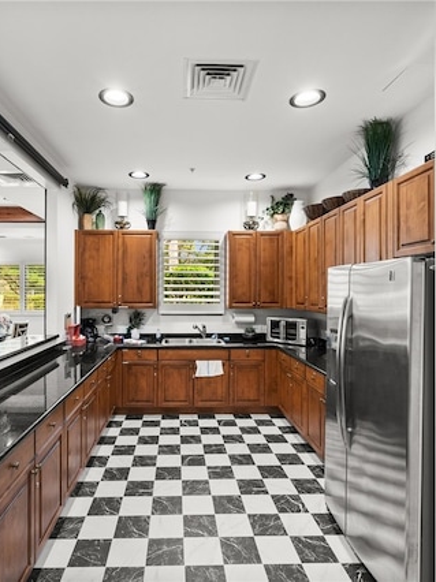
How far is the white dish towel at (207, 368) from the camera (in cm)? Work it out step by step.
Opposite edges: (195, 368), (224, 368)
Physical span ≈ 34.9 cm
Span in the image = 224 - 195 = 29 px
Focal length ≈ 370 px
Distance = focal length · physical span / span in the image = 370 · 34.9 / 29 = 445.3 cm
